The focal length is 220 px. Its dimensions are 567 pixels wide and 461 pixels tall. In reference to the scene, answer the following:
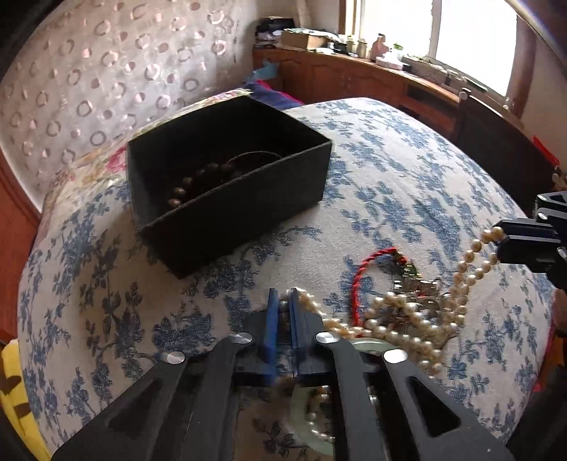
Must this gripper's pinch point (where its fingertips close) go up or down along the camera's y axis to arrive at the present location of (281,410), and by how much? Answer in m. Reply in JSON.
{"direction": "down", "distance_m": 0.057}

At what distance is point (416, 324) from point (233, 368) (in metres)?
0.103

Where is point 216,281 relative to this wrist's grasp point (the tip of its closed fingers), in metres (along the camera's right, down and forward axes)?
(-0.044, -0.009, 0.007)

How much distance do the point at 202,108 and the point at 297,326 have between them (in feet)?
0.655

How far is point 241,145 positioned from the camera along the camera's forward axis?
0.693 ft

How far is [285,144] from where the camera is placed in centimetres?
17.1

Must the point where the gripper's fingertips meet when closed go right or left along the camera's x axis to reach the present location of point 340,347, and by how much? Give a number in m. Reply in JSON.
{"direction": "right", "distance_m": 0.021}

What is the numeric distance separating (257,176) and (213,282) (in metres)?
0.073

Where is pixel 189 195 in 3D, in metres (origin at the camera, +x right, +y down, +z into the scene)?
(-0.081, -0.040, 0.173)

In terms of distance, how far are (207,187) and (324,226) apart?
4.01 inches

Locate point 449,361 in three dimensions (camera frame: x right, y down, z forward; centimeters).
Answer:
(11.3, 8.2, 9.9)

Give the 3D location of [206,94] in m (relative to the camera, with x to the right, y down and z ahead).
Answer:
(-0.704, -1.349, 1.580)

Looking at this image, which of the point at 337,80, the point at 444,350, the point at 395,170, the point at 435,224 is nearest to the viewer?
the point at 444,350

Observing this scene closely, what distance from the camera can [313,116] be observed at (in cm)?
27.1

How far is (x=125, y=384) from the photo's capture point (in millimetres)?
92

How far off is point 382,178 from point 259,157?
122 mm

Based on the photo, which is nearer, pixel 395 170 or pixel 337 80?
pixel 395 170

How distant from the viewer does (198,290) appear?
133 millimetres

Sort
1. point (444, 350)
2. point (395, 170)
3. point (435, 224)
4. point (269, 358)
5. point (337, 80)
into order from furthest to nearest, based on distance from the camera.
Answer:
1. point (337, 80)
2. point (395, 170)
3. point (435, 224)
4. point (444, 350)
5. point (269, 358)

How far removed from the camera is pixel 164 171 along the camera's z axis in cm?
18.1

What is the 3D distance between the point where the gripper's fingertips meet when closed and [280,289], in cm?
0.6

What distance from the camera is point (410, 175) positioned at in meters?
0.201

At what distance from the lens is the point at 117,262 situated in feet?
0.471

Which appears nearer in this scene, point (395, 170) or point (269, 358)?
point (269, 358)

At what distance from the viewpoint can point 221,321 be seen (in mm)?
122

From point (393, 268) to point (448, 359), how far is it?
0.264 feet

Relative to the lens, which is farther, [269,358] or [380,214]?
[380,214]
